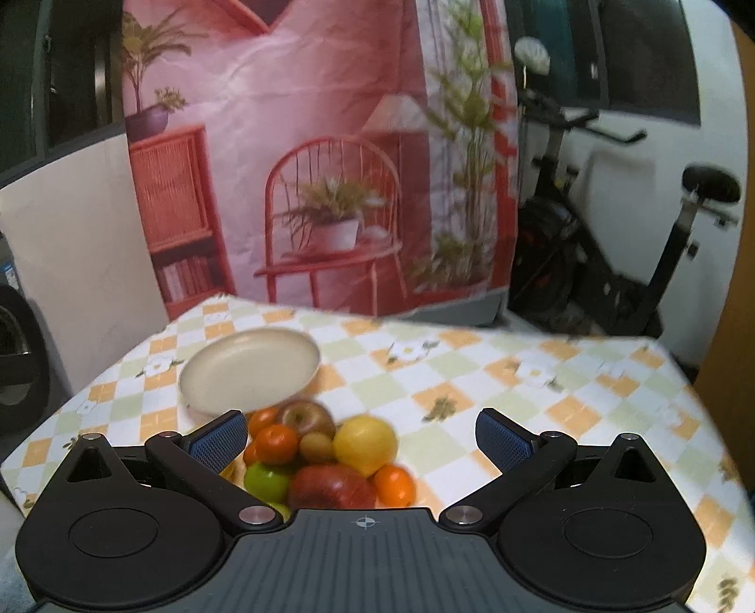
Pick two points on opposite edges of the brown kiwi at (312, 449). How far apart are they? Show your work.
Actual size ≈ 2.9 cm
Edge pixels: (299, 452), (333, 445)
Size in pixels = √((333 - 299)² + (452 - 445)²) = 35 px
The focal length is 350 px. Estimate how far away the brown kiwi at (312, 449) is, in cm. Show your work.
Distance = focal length · actual size / size in pixels = 350 · 2.9 / 35 = 29.0 cm
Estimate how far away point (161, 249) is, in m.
0.81
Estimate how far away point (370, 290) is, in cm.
113.2
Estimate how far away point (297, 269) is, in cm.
101.0
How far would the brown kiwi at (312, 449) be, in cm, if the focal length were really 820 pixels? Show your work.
Distance = focal length · actual size / size in pixels = 820 · 2.9 / 35 = 67.9 cm
